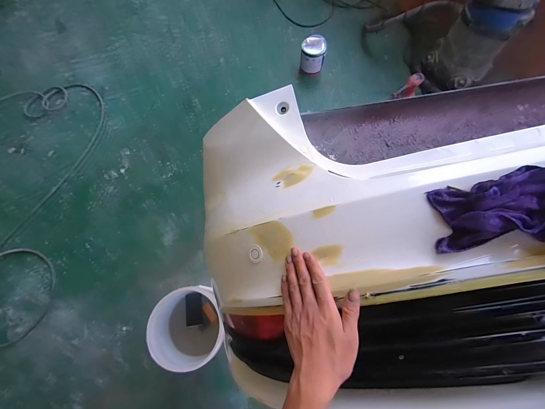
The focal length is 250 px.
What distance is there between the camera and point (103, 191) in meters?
1.497

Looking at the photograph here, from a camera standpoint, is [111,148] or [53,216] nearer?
[53,216]

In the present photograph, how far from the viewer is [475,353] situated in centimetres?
32.8

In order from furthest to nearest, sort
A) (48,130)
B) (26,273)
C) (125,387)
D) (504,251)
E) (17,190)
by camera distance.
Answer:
(48,130) → (17,190) → (26,273) → (125,387) → (504,251)

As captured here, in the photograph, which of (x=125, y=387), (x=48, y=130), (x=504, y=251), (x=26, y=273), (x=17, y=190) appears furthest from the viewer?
(x=48, y=130)

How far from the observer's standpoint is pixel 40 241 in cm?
141.4

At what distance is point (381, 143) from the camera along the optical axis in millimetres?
582

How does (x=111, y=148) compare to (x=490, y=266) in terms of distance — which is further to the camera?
(x=111, y=148)

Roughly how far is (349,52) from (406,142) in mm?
1464

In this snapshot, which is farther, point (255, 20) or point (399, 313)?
point (255, 20)

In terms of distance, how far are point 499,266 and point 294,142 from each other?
39.2cm

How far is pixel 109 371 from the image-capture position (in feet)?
3.901

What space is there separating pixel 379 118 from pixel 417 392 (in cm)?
53.3

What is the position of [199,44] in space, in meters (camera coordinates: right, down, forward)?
(-0.539, -1.181, 1.840)

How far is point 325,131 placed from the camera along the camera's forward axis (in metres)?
0.590

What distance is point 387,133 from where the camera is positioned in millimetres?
586

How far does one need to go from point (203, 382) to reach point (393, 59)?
2199mm

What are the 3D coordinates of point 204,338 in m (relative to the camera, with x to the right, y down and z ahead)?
(-0.294, 0.576, 1.072)

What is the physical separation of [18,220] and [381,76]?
243.0 cm

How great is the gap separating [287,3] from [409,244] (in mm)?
2148

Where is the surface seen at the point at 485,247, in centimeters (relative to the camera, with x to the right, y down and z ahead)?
(28.5, 5.8, 33.3)

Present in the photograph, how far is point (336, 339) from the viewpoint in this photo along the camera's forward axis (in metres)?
0.316

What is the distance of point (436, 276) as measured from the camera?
33.6cm
